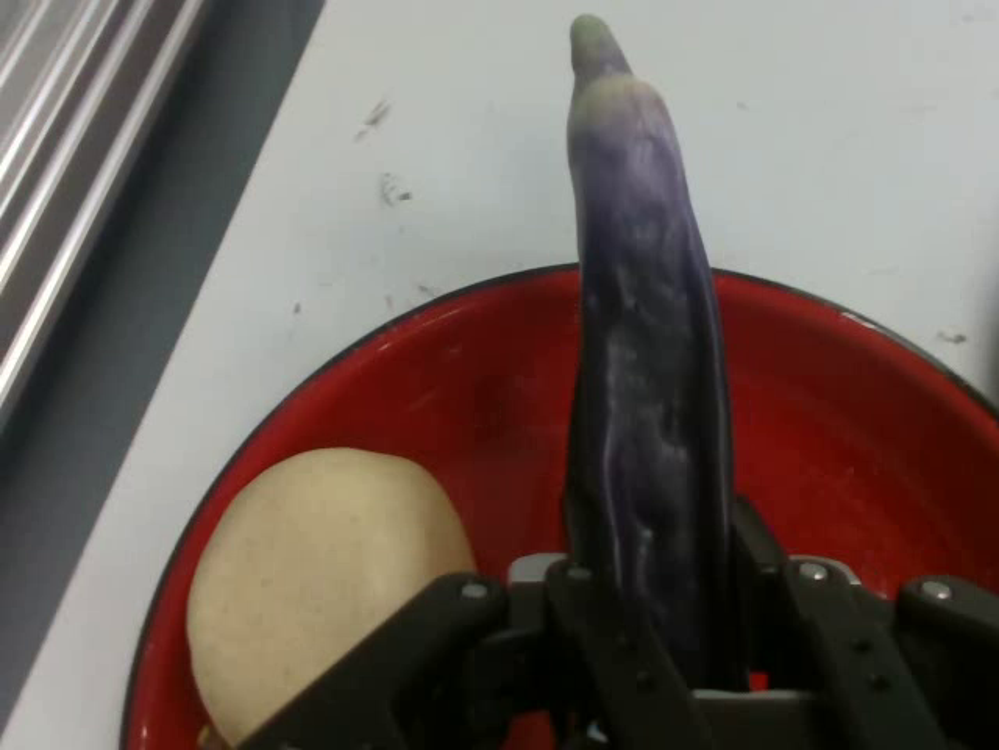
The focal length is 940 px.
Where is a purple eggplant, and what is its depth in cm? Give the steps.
Location: (648, 424)
Edge pixels: (581, 352), (722, 347)
Apparent size = √((722 − 581)² + (352 − 347)²) = 141 px
Physical size ≈ 2.4 cm
Depth = focal length × physical size / apparent size = 940 × 2.4 / 141 = 16.0 cm
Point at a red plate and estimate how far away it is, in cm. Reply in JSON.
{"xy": [874, 424], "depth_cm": 25.2}
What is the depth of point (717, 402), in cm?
16.2
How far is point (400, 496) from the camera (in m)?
0.228
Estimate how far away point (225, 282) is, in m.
0.337
